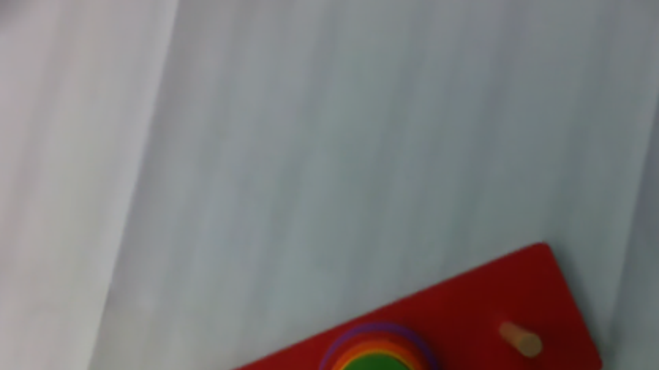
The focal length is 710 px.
camera-to-surface at (323, 212) distance: 0.320 metres
measured depth of the surface at (277, 10): 0.332 metres
dist the surface at (323, 212) to the surface at (288, 320): 0.050 metres
the surface at (247, 285) range from camera: 0.321 metres
